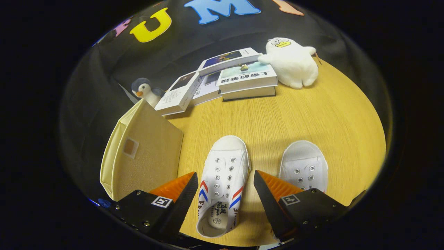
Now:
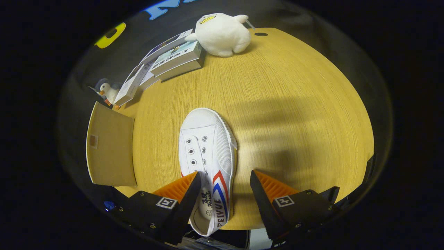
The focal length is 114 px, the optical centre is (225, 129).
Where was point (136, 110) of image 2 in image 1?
[186, 124]
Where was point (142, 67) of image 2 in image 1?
[195, 77]
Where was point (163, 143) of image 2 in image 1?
hidden
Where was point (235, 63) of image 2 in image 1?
[306, 97]
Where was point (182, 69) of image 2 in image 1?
[255, 93]
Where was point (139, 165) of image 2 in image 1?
hidden
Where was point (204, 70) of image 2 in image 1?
[278, 99]
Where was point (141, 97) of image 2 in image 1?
[193, 112]
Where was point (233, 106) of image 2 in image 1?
[318, 141]
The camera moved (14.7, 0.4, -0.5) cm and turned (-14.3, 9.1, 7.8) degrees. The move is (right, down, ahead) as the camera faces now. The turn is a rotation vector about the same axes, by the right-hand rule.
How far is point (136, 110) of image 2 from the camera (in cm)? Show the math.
Match in image 1: (186, 124)
Lens distortion: too large to triangulate
Depth by eye ≈ 33.9 cm
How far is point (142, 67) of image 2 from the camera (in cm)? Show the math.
Match in image 1: (195, 77)
Lens distortion: too large to triangulate
Depth by eye ≈ 32.9 cm
